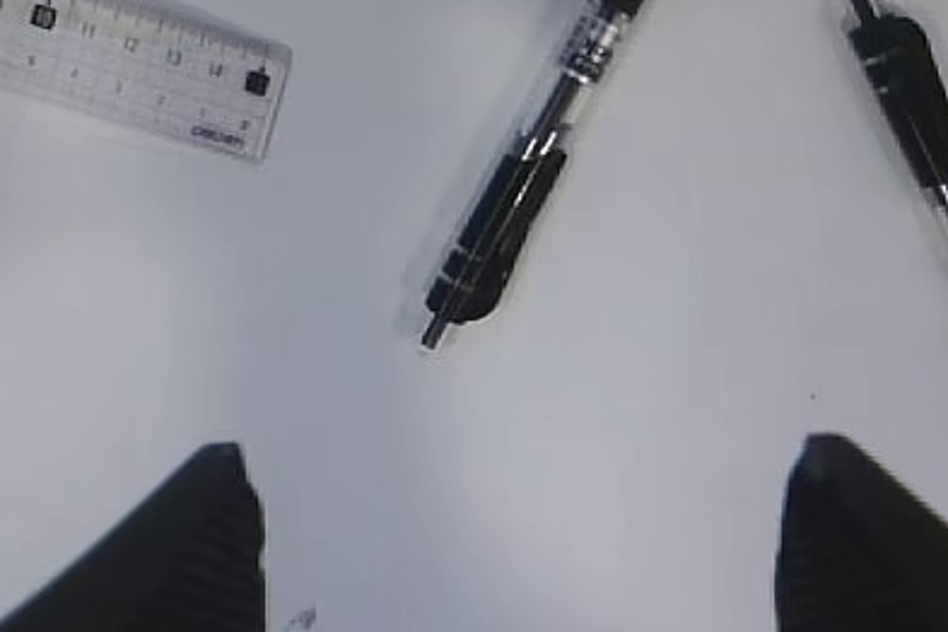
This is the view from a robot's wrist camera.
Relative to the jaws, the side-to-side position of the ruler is 107 millimetres to the left.
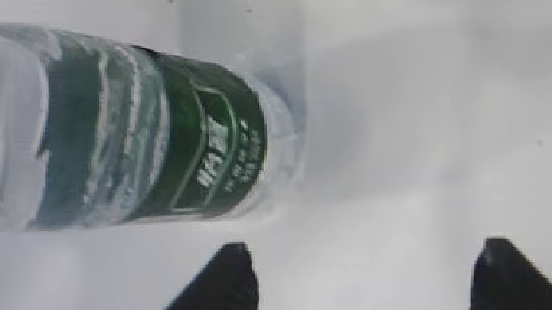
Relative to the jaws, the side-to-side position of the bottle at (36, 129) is 79 millimetres to the left.
